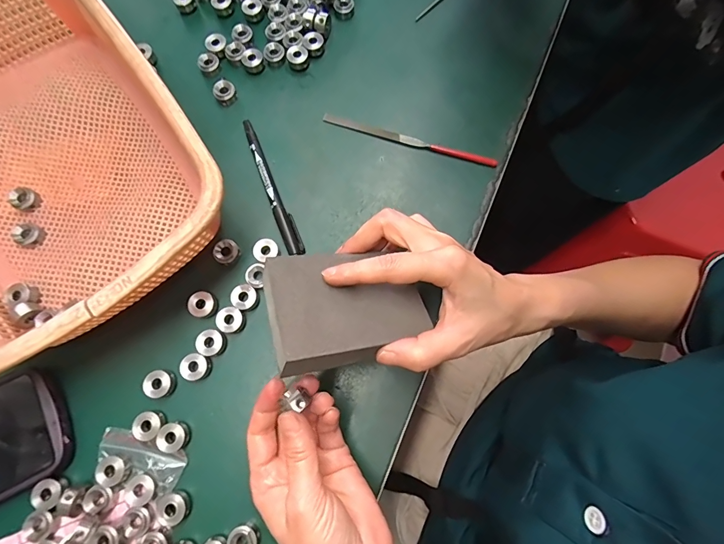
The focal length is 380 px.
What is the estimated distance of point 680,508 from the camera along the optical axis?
151 mm

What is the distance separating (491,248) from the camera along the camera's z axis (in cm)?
72.4

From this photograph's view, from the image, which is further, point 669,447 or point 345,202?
point 345,202

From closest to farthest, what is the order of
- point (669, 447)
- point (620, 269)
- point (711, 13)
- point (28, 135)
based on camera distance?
1. point (669, 447)
2. point (711, 13)
3. point (620, 269)
4. point (28, 135)

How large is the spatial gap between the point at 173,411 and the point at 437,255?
0.224 meters

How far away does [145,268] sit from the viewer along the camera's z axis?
22.9 centimetres

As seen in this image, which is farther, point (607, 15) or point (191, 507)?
point (607, 15)

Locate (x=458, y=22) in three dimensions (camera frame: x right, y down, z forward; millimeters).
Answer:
(94, -243, 367)

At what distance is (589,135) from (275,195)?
37.8 centimetres

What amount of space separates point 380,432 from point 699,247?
1.950ft

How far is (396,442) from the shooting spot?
271 millimetres

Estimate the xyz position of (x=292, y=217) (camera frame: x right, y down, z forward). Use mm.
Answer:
(-59, -45, 315)

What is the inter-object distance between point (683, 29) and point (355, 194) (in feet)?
0.832

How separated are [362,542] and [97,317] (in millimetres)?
202

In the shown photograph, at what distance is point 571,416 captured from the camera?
22.6cm

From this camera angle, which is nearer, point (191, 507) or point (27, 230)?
point (191, 507)

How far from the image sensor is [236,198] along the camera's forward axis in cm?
31.9

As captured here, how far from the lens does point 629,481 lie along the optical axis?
17.0 cm

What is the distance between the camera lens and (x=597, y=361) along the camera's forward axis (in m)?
0.381

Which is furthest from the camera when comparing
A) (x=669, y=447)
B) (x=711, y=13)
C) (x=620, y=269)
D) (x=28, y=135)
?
(x=28, y=135)

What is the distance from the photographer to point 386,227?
0.243m

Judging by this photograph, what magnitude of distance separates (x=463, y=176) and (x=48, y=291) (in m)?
0.351

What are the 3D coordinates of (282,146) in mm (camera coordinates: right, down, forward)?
(-70, -110, 331)
